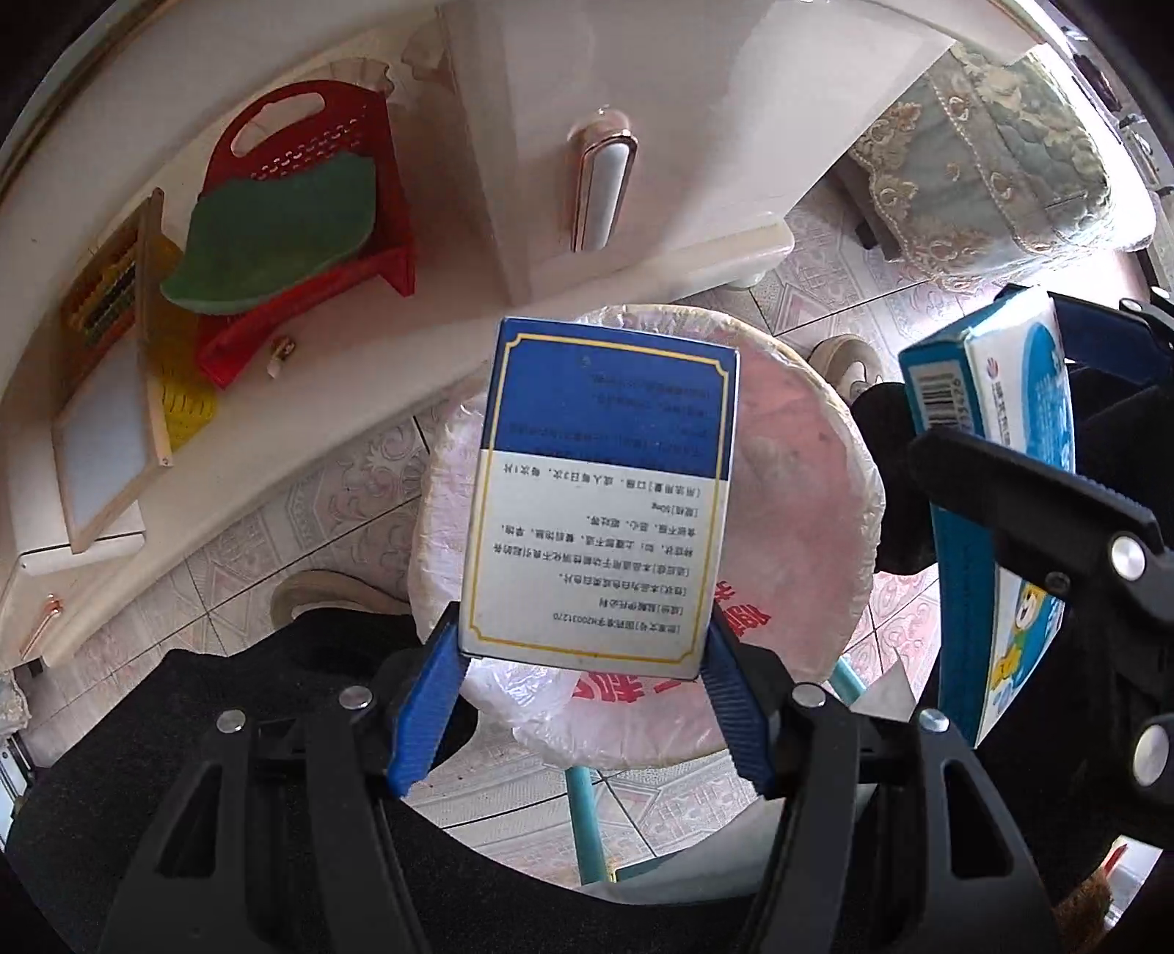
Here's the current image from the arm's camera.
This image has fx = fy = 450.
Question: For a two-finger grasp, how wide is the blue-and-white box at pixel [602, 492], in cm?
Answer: 5.9 cm, roughly.

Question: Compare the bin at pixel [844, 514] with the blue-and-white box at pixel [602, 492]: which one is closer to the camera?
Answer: the blue-and-white box

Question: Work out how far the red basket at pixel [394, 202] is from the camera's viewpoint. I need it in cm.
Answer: Roughly 27.5 cm from the viewpoint.

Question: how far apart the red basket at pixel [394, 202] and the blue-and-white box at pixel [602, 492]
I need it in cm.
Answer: They're about 32.2 cm apart.

